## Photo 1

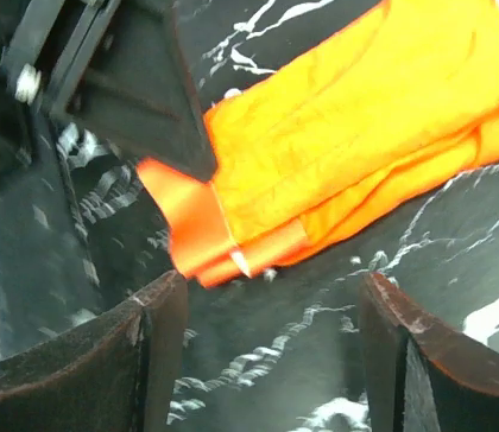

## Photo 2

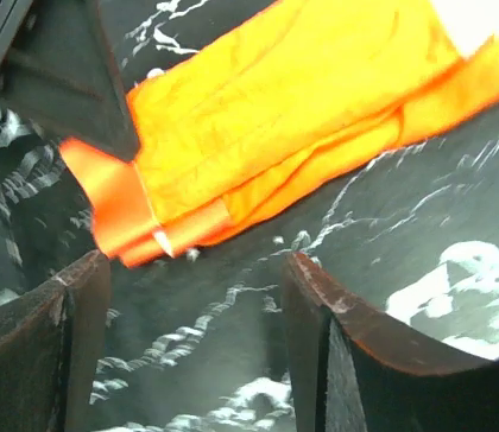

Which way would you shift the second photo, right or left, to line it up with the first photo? right
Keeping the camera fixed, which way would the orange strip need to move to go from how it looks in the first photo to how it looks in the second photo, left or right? left
